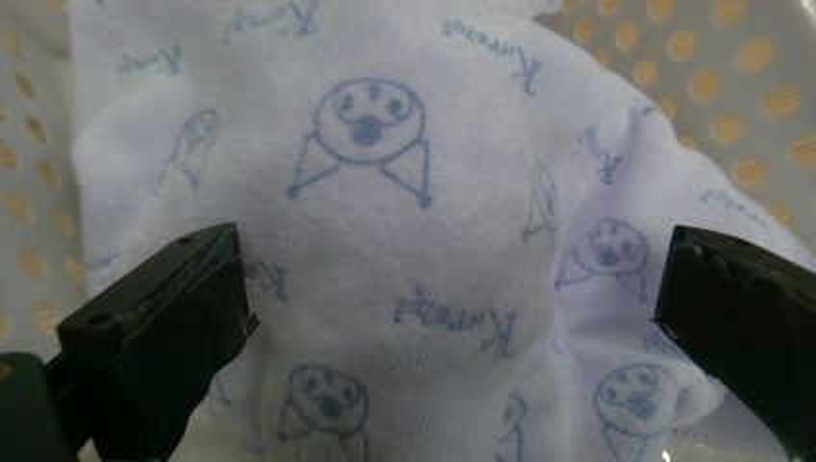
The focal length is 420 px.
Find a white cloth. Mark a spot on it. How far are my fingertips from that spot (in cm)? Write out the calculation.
Where the fingertips would meet: pixel (443, 259), depth: about 11.4 cm
White cloth: pixel (405, 239), depth: about 8.3 cm
Ahead = object depth - fingertip depth = 8.3 - 11.4 = -3.1 cm
Right of the fingertips: about -1.0 cm
Down from the fingertips: about -0.6 cm
Distance = sqrt(ahead^2 + right^2 + down^2) = sqrt((-3.1)^2 + (-1.0)^2 + (-0.6)^2) = 3.3 cm
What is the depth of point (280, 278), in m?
0.080
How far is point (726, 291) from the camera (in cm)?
7.2
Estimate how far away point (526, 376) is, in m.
0.088
